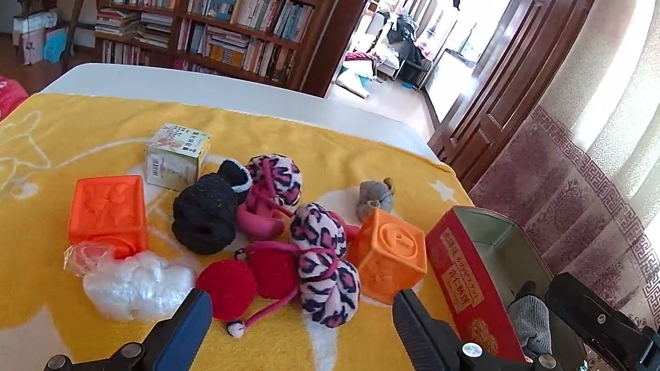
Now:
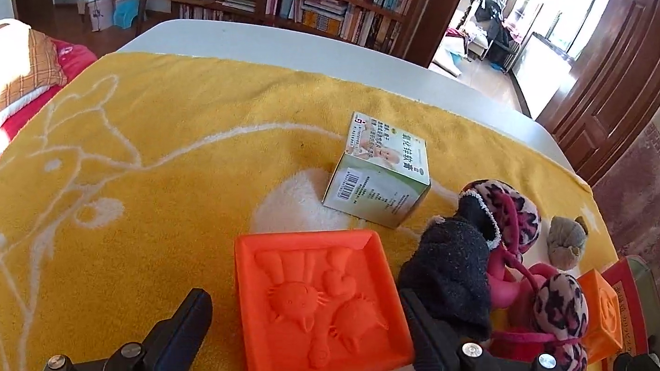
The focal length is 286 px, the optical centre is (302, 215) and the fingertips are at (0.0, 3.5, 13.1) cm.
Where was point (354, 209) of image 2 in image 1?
[164, 182]
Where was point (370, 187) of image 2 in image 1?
[166, 165]
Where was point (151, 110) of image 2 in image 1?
[59, 135]
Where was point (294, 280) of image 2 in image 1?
[97, 195]
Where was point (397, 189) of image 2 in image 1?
[181, 164]
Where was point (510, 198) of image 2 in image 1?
[267, 160]
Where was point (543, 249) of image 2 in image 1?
[351, 207]
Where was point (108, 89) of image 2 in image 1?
[33, 121]
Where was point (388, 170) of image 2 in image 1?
[171, 151]
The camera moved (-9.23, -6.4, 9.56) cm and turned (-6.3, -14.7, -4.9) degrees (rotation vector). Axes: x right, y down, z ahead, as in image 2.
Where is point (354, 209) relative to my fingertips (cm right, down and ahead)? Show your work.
In image 1: (164, 182)
Lens distortion: too large to triangulate
Depth ~ 17.0 cm
Right of the camera = (x - centre x) * depth / focal length = (354 - 302) * 17.0 / 286 = 3.1 cm
Down from the camera = (y - centre y) * depth / focal length = (209 - 215) * 17.0 / 286 = -0.4 cm
Offset = (right, down, depth) - fingertips = (3.1, -0.4, 17.0) - (0.0, 3.5, 13.1) = (3.1, -3.9, 3.9) cm
Between the fingers? no
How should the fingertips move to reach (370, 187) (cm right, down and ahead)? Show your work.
In image 1: (166, 165)
Lens distortion: too large to triangulate
Depth ~ 15.4 cm
Right of the camera ~ 3.8 cm
Down from the camera ~ -1.6 cm
Offset = (right, down, depth) - fingertips = (3.8, -1.6, 15.4) - (0.0, 3.5, 13.1) = (3.8, -5.1, 2.3) cm
Between the fingers? no
